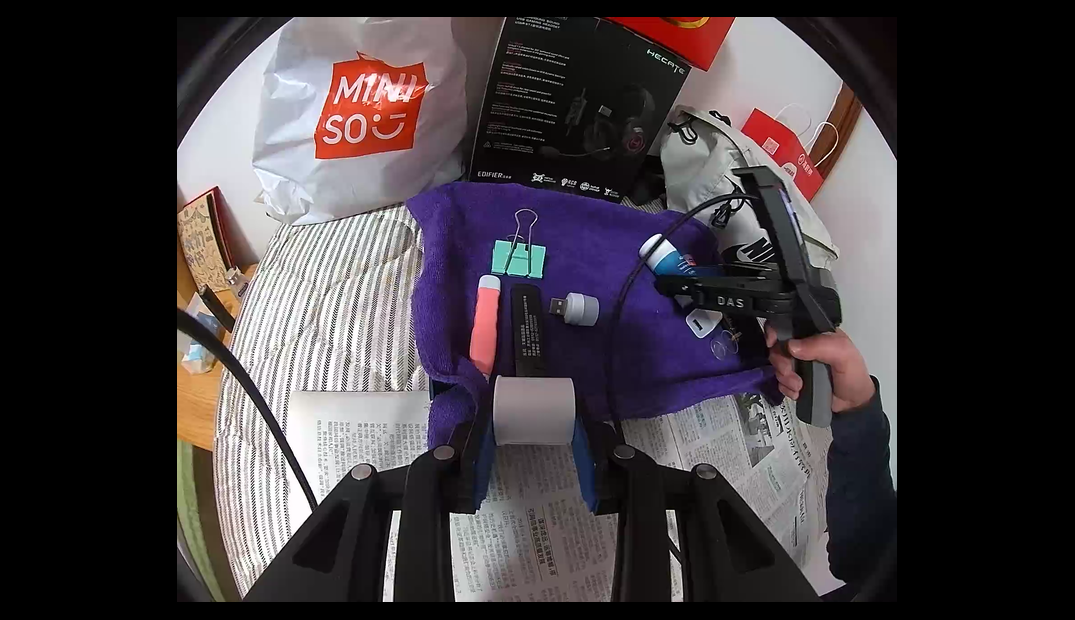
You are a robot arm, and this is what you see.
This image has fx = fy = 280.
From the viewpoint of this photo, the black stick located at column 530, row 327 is 7.3 inches away.
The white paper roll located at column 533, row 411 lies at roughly 3.9 inches from the camera.
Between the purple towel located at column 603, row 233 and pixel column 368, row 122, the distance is 9.8 inches.
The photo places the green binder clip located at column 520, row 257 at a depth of 8.4 inches.
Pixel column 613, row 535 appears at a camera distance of 5.3 inches.
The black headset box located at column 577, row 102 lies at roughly 8.4 inches from the camera.
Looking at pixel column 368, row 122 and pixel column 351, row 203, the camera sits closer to pixel column 368, row 122.
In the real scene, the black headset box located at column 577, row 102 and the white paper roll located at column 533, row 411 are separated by 11.6 inches, point to point.
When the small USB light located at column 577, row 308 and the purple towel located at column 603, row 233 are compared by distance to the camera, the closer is the small USB light.
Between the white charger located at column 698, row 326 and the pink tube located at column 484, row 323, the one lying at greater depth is the white charger.
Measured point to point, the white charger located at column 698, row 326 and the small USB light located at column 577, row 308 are 5.5 inches apart.
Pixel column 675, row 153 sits 11.7 inches from the camera.
